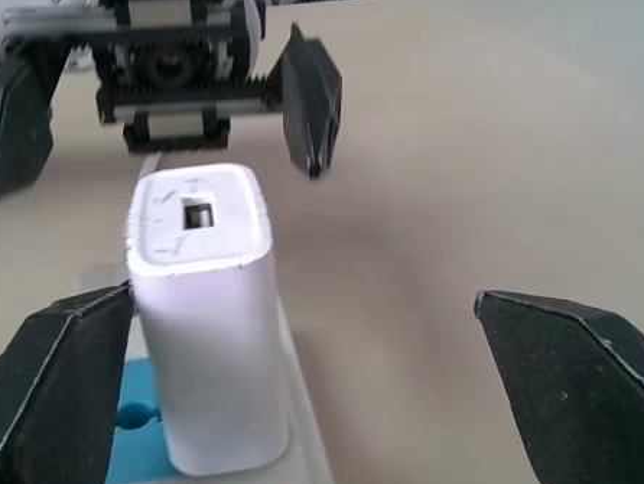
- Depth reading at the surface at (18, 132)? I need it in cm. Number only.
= 14.5
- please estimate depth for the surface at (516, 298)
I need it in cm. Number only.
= 9.5
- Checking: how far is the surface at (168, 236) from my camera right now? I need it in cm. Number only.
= 9.7
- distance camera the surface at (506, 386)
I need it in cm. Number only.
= 9.7
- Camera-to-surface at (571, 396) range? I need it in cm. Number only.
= 8.0
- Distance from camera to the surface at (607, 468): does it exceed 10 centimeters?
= No
